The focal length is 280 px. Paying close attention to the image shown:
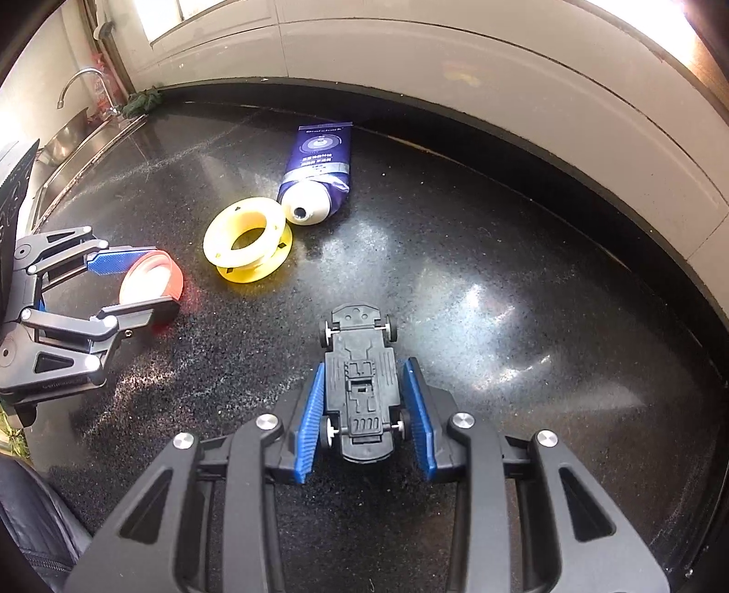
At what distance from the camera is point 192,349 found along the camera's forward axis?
0.14 metres

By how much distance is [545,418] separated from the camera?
0.12 meters

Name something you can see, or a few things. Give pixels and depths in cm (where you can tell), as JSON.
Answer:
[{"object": "yellow plastic spool", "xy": [246, 243]}, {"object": "blue uncapped tube", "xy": [317, 172], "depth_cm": 18.9}, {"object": "lid", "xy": [152, 281], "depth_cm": 15.7}, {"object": "black toy car chassis", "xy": [361, 389], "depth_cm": 11.0}, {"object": "steel sink", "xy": [73, 135]}]

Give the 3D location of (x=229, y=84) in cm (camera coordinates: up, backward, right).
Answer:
(29.9, -28.0, -19.0)

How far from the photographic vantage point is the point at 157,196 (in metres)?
0.22

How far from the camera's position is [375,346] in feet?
0.40

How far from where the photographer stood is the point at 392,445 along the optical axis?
0.10 m

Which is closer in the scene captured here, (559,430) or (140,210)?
(559,430)

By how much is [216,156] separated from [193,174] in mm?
31

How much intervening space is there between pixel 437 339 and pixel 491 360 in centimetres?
3.2

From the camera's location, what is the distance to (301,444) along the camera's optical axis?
6.9 cm

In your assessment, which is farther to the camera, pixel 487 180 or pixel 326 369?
pixel 487 180

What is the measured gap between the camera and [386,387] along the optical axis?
11.1 cm

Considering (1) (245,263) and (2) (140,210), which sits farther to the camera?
(2) (140,210)

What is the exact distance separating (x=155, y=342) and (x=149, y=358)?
12 mm

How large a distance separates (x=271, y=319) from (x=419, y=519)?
13.1cm

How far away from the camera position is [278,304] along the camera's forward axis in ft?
0.51

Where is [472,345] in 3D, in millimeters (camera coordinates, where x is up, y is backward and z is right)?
(-26, -140, 57)
